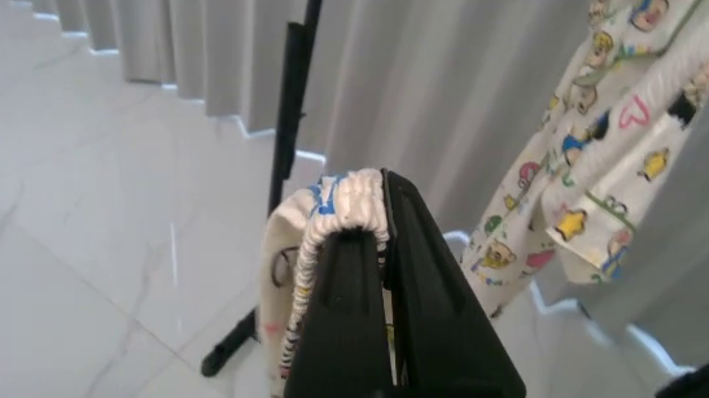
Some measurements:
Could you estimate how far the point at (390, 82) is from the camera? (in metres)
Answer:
Its depth is about 1.23 m.
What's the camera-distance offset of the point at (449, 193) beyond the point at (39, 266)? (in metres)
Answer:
Roughly 0.31 m farther from the camera.
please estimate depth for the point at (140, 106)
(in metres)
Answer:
Maybe 1.53 m.
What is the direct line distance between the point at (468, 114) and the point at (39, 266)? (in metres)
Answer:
Roughly 1.18 m.
